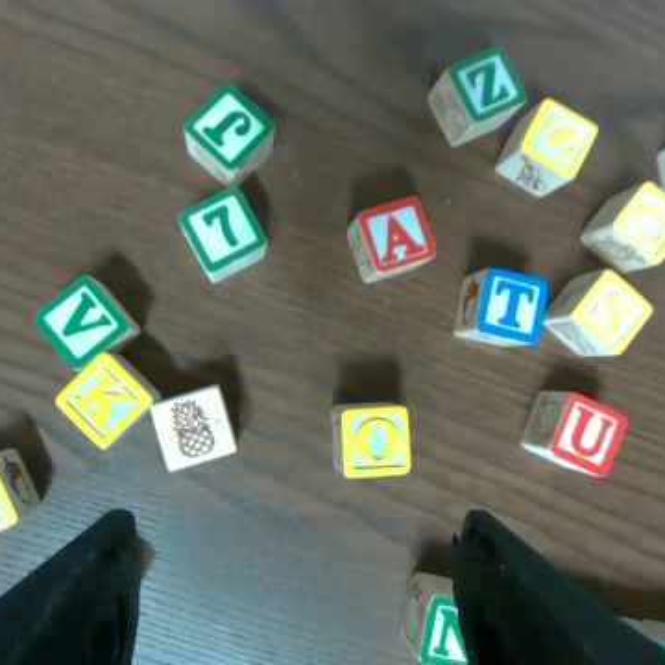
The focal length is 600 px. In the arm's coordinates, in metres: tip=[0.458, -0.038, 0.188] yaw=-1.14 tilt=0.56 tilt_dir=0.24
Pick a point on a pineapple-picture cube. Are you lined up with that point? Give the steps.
Pineapple-picture cube: at (191, 422)
Going straight down, the gripper lands at: (241, 441)
Error right in the image ≈ -0.023 m
Error up in the image ≈ 0.010 m
Image right, in the arm's axes = (cos(yaw), sin(yaw)) = (cos(-1.14), sin(-1.14)) = (0.418, -0.909)
Image up, in the arm's axes = (-sin(yaw), cos(yaw)) = (0.909, 0.418)
Move = error right * image right + error up * image up = -0.023 * (0.418, -0.909) + 0.010 * (0.909, 0.418) = (-0.001, 0.025) m
New position = tip + move = (0.458, -0.038) + (-0.001, 0.025) = (0.457, -0.013) m
Distance to move = sqrt((-0.001)^2 + 0.025^2) = 0.025 m
Lined up (within 0.02 m)? 0.025 >= 0.02, so no
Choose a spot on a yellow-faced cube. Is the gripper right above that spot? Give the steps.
Yellow-faced cube: at (106, 399)
Going straight down, the gripper lands at: (241, 441)
Error right in the image ≈ -0.058 m
Error up in the image ≈ 0.019 m
Image right, in the arm's axes = (cos(yaw), sin(yaw)) = (cos(-1.14), sin(-1.14)) = (0.418, -0.909)
Image up, in the arm's axes = (-sin(yaw), cos(yaw)) = (0.909, 0.418)
Move = error right * image right + error up * image up = -0.058 * (0.418, -0.909) + 0.019 * (0.909, 0.418) = (-0.007, 0.061) m
New position = tip + move = (0.458, -0.038) + (-0.007, 0.061) = (0.451, 0.023) m
Distance to move = sqrt((-0.007)^2 + 0.061^2) = 0.061 m
Lined up (within 0.02 m)? 0.061 >= 0.02, so no
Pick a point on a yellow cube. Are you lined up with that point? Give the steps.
Yellow cube: at (597, 314)
Going straight down, the gripper lands at: (241, 441)
Error right in the image ≈ 0.161 m
Error up in the image ≈ 0.060 m
Image right, in the arm's axes = (cos(yaw), sin(yaw)) = (cos(-1.14), sin(-1.14)) = (0.418, -0.909)
Image up, in the arm's axes = (-sin(yaw), cos(yaw)) = (0.909, 0.418)
Move = error right * image right + error up * image up = 0.161 * (0.418, -0.909) + 0.060 * (0.909, 0.418) = (0.122, -0.121) m
New position = tip + move = (0.458, -0.038) + (0.122, -0.121) = (0.580, -0.159) m
Distance to move = sqrt(0.122^2 + (-0.121)^2) = 0.172 m
Lined up (within 0.02 m)? 0.172 >= 0.02, so no
